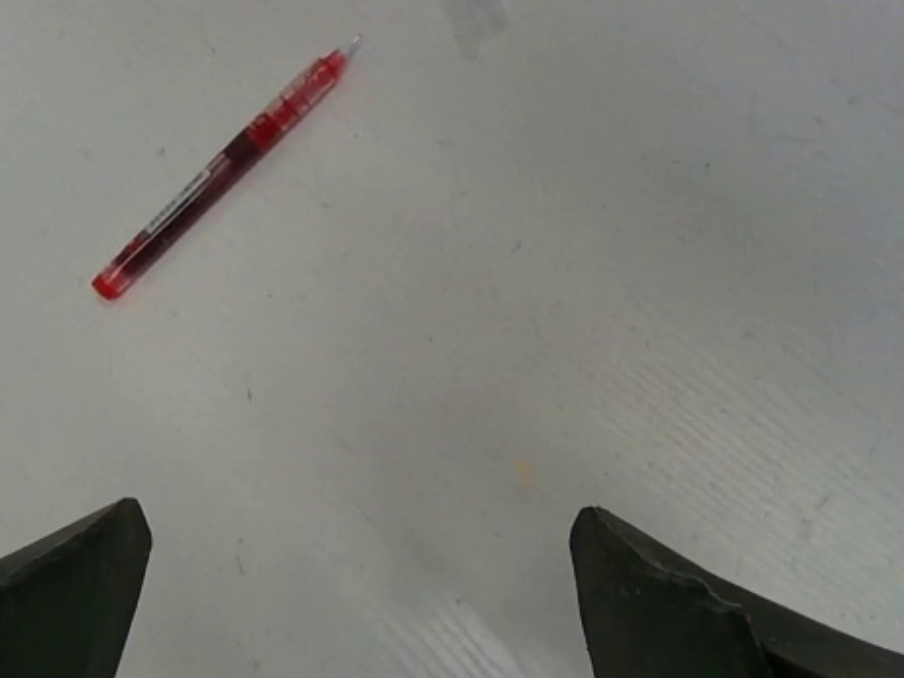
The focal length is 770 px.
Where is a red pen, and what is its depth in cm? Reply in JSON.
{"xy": [282, 114], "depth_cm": 25.5}
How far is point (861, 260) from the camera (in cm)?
21.1
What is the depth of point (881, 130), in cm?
21.1
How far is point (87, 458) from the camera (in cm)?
27.6
